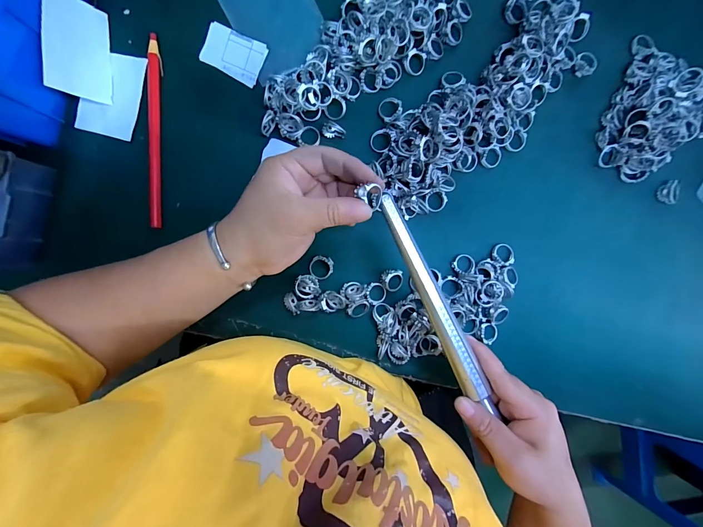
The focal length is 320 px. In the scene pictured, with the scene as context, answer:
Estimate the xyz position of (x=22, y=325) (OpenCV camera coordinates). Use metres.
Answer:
(-0.190, 0.036, 0.187)

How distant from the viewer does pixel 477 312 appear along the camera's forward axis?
0.329 metres

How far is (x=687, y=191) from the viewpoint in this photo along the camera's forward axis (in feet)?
1.133

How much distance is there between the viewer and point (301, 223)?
227mm

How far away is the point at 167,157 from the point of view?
0.296 meters

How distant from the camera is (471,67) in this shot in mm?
317

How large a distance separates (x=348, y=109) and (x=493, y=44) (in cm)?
16.0

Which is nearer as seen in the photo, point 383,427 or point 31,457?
point 31,457

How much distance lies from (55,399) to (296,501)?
4.97 inches

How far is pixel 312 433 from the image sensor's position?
0.612ft

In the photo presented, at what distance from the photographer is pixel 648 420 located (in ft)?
1.156

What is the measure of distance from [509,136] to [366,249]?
0.181m

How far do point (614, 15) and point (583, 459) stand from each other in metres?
1.260

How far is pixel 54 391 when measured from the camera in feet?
0.523

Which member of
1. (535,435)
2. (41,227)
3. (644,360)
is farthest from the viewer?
(644,360)

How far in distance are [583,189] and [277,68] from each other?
0.339m

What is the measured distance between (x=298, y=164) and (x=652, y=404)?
44.9cm

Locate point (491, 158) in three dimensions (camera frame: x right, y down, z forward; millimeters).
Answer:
(143, -107, 329)

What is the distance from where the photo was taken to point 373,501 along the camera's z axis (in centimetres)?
16.8

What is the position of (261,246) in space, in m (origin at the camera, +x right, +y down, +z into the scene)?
(-0.063, -0.012, 0.224)

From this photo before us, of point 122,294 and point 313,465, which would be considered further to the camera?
point 122,294

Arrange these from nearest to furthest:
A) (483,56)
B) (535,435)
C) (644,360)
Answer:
(535,435), (483,56), (644,360)
